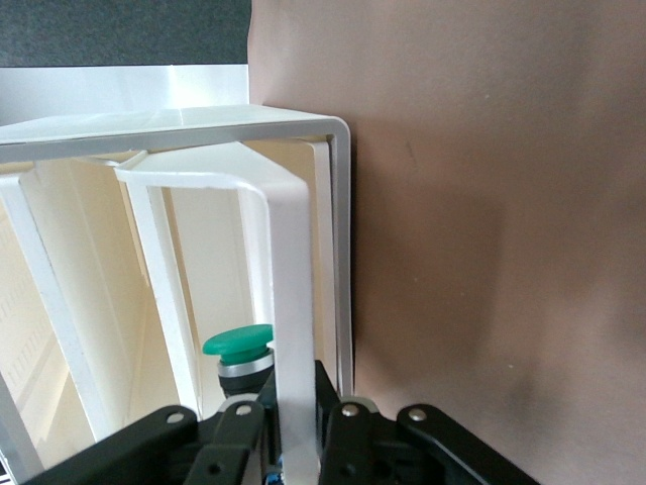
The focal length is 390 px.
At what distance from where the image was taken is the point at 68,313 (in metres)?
0.27

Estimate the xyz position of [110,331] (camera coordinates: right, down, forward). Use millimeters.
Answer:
(-194, 76, 349)

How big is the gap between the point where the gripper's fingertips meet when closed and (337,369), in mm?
213

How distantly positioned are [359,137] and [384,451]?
0.23 m

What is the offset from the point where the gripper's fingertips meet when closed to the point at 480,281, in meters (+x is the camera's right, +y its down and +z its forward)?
(0.085, -0.046, 0.024)

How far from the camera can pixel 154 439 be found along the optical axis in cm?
10.2

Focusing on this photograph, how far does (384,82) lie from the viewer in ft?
0.81

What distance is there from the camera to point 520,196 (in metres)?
0.16

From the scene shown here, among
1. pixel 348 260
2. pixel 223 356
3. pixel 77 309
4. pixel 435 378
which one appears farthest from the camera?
pixel 348 260

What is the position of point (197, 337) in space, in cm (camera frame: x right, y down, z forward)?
(-11.0, 7.8, 33.3)

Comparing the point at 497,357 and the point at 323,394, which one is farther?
the point at 497,357

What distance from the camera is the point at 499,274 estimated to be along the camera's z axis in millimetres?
176

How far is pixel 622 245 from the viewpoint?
0.12 metres

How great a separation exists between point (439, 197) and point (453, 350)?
0.281ft

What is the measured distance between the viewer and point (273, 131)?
0.893 ft

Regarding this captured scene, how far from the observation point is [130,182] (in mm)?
171

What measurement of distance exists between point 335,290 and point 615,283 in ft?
0.78

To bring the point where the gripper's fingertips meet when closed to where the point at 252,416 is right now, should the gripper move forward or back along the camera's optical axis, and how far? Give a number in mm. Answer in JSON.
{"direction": "back", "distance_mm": 49}

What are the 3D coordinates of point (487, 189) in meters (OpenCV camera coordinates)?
(0.072, -0.026, 0.176)

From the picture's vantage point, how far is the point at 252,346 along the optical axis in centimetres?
19.9

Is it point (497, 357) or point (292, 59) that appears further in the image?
point (292, 59)

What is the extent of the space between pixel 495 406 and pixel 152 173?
19.2 centimetres

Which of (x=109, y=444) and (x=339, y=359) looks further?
(x=339, y=359)

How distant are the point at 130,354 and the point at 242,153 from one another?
0.30m

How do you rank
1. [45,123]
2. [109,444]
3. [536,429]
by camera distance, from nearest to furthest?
[109,444]
[536,429]
[45,123]

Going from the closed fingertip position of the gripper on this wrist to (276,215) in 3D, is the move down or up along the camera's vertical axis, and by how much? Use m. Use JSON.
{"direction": "up", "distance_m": 0.072}

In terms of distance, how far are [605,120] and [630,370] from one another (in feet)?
0.27
